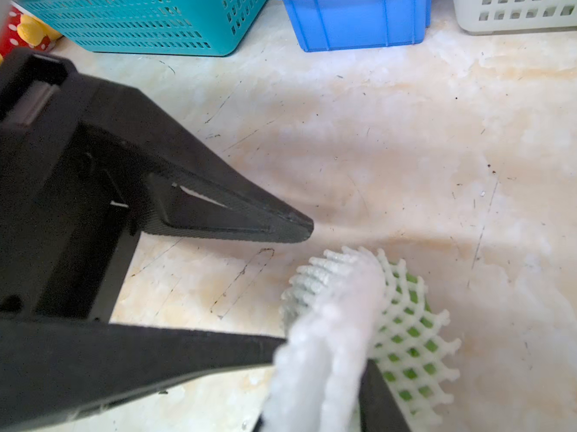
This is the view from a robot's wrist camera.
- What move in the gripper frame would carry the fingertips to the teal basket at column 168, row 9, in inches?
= 6.0 to the left, 5.2 up, 10.6 forward
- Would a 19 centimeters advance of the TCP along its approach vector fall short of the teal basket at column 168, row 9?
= yes
